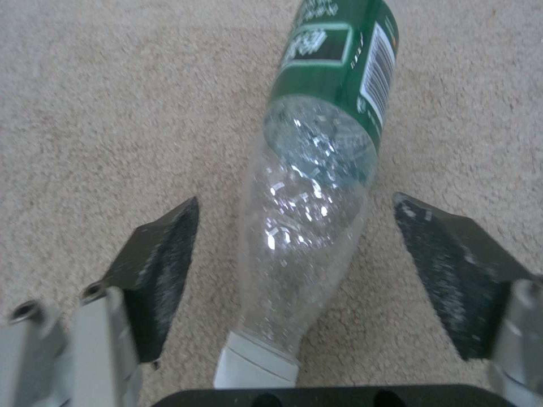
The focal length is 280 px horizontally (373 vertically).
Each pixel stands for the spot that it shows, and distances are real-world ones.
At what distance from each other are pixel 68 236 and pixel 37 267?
20 millimetres

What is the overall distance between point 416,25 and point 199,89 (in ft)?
0.557

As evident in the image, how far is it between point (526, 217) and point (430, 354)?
8.9 centimetres

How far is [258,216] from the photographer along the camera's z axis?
0.118 metres

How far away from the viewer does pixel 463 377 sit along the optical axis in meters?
0.133

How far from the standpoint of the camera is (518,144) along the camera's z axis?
0.578ft

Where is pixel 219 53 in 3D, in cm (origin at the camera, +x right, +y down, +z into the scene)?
(-4.0, -8.4, 20.5)

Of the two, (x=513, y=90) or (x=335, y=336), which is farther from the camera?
(x=513, y=90)

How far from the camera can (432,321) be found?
143mm

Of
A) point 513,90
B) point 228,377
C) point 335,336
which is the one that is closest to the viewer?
point 228,377

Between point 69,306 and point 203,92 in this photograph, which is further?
point 203,92

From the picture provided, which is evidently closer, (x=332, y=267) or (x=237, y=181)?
(x=332, y=267)

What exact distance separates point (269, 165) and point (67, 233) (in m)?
0.131

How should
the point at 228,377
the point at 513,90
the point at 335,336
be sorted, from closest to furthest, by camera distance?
the point at 228,377 → the point at 335,336 → the point at 513,90

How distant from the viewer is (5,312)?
0.149 metres

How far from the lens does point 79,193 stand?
0.559 ft

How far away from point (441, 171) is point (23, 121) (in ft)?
0.915

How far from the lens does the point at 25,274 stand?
15.5 centimetres

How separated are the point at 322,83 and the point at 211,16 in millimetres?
143

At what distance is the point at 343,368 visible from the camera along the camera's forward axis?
0.136 metres

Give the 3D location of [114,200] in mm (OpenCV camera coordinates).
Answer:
(-98, -1, 169)

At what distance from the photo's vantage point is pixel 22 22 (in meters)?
0.214

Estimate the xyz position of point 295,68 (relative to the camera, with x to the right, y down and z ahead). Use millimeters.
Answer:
(10, -46, 124)
